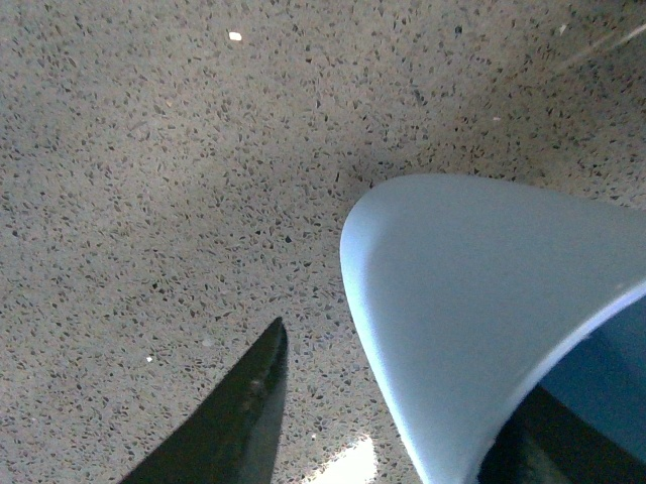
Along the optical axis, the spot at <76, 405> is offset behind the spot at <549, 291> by 125 millimetres.
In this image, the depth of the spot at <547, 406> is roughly 69 millimetres.
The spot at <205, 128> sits 170 millimetres from the camera.
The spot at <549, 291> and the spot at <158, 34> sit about 175 millimetres from each other.
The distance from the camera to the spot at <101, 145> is 175 millimetres.
